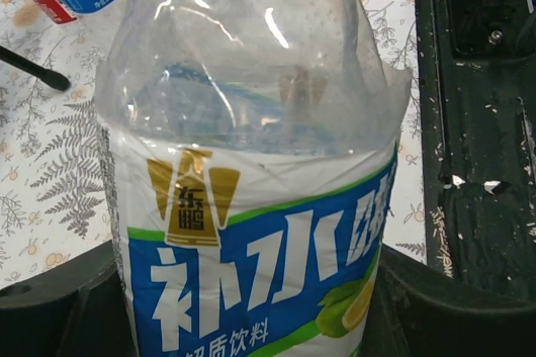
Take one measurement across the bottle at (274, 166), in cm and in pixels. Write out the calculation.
True size ~ 5.3 cm
Endpoints: (102, 166), (395, 166)
Size in pixels = 395 - 102 = 293 px
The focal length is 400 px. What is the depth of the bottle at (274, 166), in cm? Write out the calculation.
Distance from the camera = focal length * true size / size in pixels = 400 * 5.3 / 293 = 7.2 cm
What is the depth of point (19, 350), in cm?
5.6
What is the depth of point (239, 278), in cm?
7.1
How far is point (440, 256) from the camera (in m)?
0.315
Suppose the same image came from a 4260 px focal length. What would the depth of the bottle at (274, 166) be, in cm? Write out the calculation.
Distance from the camera = focal length * true size / size in pixels = 4260 * 5.3 / 293 = 77.1 cm
